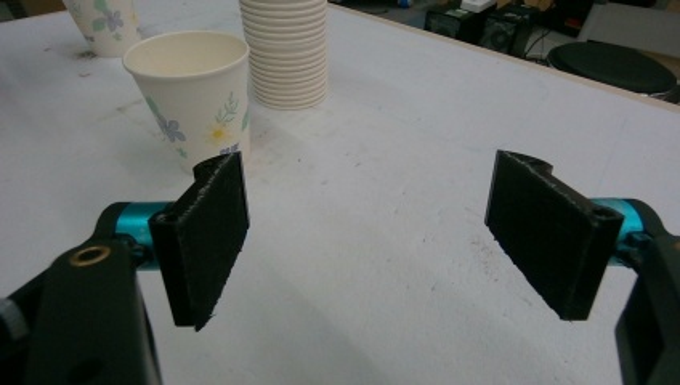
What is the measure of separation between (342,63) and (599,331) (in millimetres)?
335

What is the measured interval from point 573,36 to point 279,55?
2105 mm

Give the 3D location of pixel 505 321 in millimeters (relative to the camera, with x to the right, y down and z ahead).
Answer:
(84, 66, 176)

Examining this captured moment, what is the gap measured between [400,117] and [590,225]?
0.254 meters

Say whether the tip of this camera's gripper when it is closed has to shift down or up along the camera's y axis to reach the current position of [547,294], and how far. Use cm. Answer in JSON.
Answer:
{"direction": "down", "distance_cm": 1.8}

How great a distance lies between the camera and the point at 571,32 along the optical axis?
1.813 m

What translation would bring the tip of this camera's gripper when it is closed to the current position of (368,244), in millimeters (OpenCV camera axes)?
(8, 25, 97)

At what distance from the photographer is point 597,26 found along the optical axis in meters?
1.436

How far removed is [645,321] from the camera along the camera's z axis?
0.208ft

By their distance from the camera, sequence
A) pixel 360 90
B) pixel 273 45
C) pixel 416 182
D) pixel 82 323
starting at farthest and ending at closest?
pixel 360 90 > pixel 273 45 > pixel 416 182 > pixel 82 323

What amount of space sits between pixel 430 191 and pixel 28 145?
31.1cm

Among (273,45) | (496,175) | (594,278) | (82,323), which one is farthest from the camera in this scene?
(273,45)

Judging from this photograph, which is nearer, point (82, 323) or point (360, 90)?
point (82, 323)

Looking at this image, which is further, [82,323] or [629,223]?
[629,223]

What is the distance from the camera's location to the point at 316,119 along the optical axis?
0.309 metres

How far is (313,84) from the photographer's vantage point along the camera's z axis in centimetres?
31.3

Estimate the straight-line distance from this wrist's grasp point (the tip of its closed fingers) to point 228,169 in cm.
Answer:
4.4

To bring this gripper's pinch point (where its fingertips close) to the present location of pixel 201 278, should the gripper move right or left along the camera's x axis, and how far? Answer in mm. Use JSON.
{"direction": "left", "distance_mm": 41}

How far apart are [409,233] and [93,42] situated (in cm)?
40.2

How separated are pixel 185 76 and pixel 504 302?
0.691 ft

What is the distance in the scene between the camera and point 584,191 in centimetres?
24.9

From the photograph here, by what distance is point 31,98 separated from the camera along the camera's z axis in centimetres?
32.3

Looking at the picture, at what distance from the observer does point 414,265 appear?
199 mm

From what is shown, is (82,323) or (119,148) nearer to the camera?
(82,323)

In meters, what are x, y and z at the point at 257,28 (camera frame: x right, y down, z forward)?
(-0.065, -0.130, 0.276)

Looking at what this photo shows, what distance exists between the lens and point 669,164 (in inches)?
10.84

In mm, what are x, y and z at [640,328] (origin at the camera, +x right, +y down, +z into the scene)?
(56, 25, 65)
